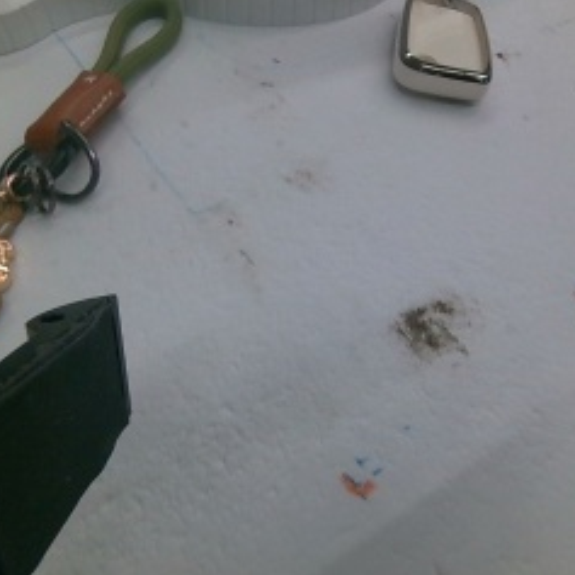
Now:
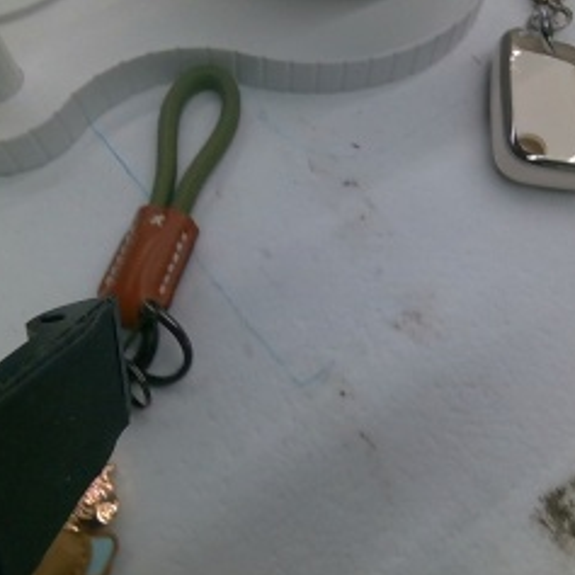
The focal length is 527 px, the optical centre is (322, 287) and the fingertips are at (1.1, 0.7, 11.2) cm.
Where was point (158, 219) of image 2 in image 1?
[92, 78]
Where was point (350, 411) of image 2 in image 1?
[235, 235]
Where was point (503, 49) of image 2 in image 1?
[409, 0]
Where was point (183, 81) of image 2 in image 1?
[136, 2]
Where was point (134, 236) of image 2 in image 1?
[69, 90]
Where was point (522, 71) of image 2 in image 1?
[423, 14]
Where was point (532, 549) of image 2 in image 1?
[387, 351]
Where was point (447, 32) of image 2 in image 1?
out of view
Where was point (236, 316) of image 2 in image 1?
[148, 163]
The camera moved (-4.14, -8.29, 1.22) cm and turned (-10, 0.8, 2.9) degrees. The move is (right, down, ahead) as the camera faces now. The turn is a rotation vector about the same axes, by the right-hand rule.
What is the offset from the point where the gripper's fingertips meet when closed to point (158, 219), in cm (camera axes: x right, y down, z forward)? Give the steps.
Same point in image 1: (92, 78)
Lens distortion: small
Without the rotation = (92, 78) rotated by (10, -0.8, -2.9) degrees = (48, -26)
Parallax in y = -26 - 219 = -245 px
Pixels from centre = -26 - 287 = -313 px
Depth = (focal length * move down - pixels from centre * move ahead) / parallax = (527 * (-8.29) - (-313) * 1.22) / (-245) = (-4368.83 - (-381.86)) / (-245) = -3986.97 / (-245) = 16.3 cm
Right of the camera = (x - centre x) * depth / focal length = (158 - 322) * 16.3 / 527 = -5.1 cm
Down from the camera = (y - centre y) * depth / focal length = (219 - 287) * 16.3 / 527 = -2.1 cm
Offset = (right, down, depth) - fingertips = (-5.1, -2.1, 16.3) - (1.1, 0.7, 11.2) = (-6.2, -2.8, 5.1) cm
Would closing now pinch that exact spot? no
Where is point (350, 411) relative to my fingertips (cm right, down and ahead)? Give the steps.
Same point in image 1: (235, 235)
Lens distortion: small
Without the rotation = (235, 235) rotated by (10, -0.8, -2.9) degrees = (219, 144)
Parallax in y = 144 - 411 = -267 px
Pixels from centre = 144 - 287 = -143 px
Depth = (focal length * move down - pixels from centre * move ahead) / parallax = (527 * (-8.29) - (-143) * 1.22) / (-267) = (-4368.83 - (-174.46)) / (-267) = -4194.37 / (-267) = 15.7 cm
Right of the camera = (x - centre x) * depth / focal length = (350 - 322) * 15.7 / 527 = 0.8 cm
Down from the camera = (y - centre y) * depth / focal length = (411 - 287) * 15.7 / 527 = 3.7 cm
Offset = (right, down, depth) - fingertips = (0.8, 3.7, 15.7) - (1.1, 0.7, 11.2) = (-0.3, 3.0, 4.5) cm
Would closing now pinch that exact spot? no
